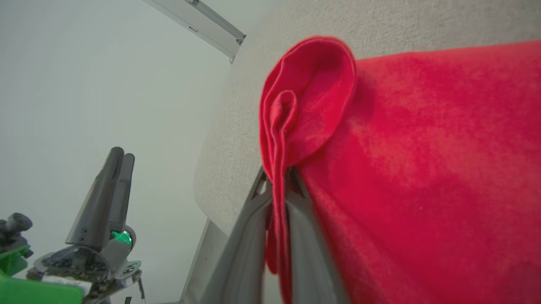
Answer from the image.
Question: Is the spot at column 397, row 18 nearer to the camera than the spot at column 53, row 274, or the other way round?
Answer: spot at column 53, row 274

Question: How far away from the viewer does the spot at column 309, row 33 sit (centimetres)?
Answer: 28

Question: What's the range from the camera to the spot at column 107, row 180 (centimetres)?
Answer: 17

Question: How far is the spot at column 209, row 168 from me, looking through this camera (centimetres)?
Answer: 40

Question: How far away does the spot at column 101, row 115 sit from the point where this was shot (centimetres)?
Answer: 81

Question: At what distance from the camera does the spot at column 178, row 280 appear (centimetres)?
Answer: 87

